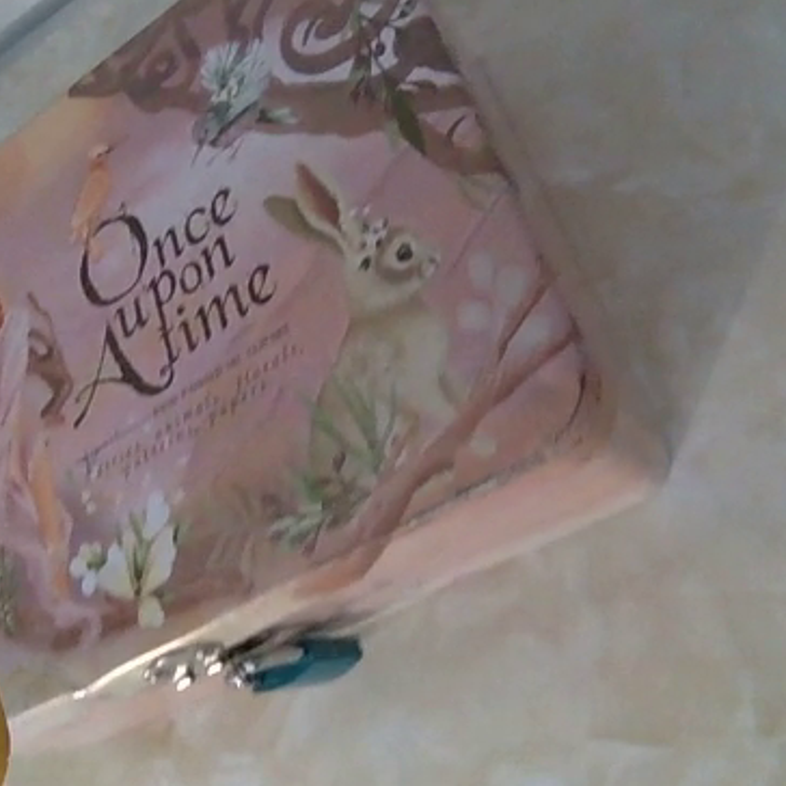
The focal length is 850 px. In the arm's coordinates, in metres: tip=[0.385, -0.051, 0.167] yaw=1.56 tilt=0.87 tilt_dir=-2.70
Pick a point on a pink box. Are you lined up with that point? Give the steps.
Pink box: pixel (225, 340)
Going straight down, the gripper lands at: (694, 676)
Gap right in the image ≈ -0.090 m
Gap up in the image ≈ 0.082 m
Image right, in the arm's axes = (cos(yaw), sin(yaw)) = (cos(1.56), sin(1.56)) = (0.011, 1.000)
Image up, in the arm's axes = (-sin(yaw), cos(yaw)) = (-1.000, 0.011)
Move = gap right × image right + gap up × image up = -0.090 × (0.011, 1.000) + 0.082 × (-1.000, 0.011) = (-0.083, -0.089) m
Target = tip + move = (0.385, -0.051) + (-0.083, -0.089) = (0.302, -0.140) m
Length of the move = √((-0.083)² + (-0.089)²) = 0.122 m
Lined up (within 0.02 m)? 0.122 ≥ 0.02, so no
